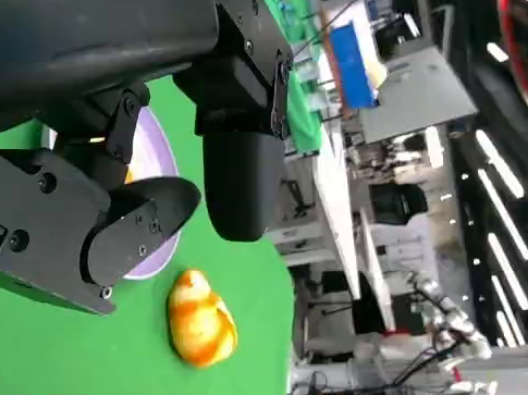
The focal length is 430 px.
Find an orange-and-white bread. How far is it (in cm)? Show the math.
Position in the image: (203, 326)
Edge pixels: (177, 280), (218, 362)
Span in pixels = √((218 − 177)² + (362 − 280)²) = 92 px
Actual span ≈ 9.5 cm
Depth = focal length × actual span / span in pixels = 430 × 9.5 / 92 = 44.4 cm
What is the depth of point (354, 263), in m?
1.514
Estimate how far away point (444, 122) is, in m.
1.343
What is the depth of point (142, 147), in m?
0.458
